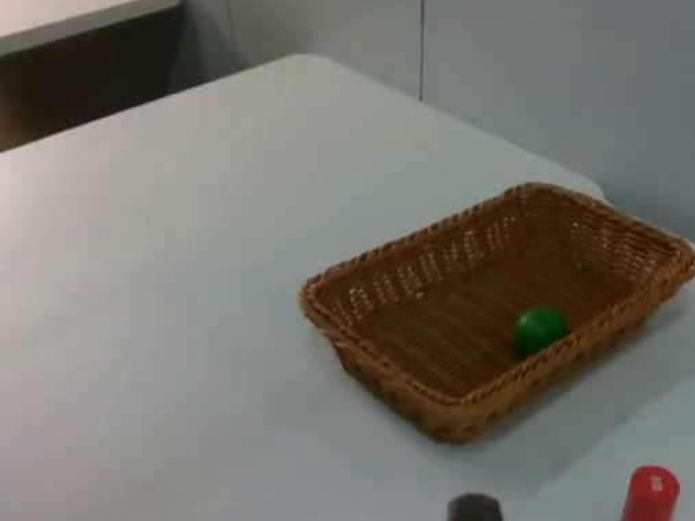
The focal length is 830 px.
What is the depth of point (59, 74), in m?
1.560
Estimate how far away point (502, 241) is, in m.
0.780
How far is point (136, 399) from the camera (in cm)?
63.2
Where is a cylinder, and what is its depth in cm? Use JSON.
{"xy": [647, 512], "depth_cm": 51.2}
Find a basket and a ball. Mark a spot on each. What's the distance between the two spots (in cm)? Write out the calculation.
Basket: pixel (377, 366), depth: about 58.2 cm
Ball: pixel (540, 331), depth: about 63.8 cm
Offset across the image: about 12.3 cm
Depth offset = 63.8 - 58.2 = 5.6 cm
Straight-line distance = sqrt(offset across the image^2 + depth offset^2) = sqrt(12.3^2 + 5.6^2) = 13.5 cm
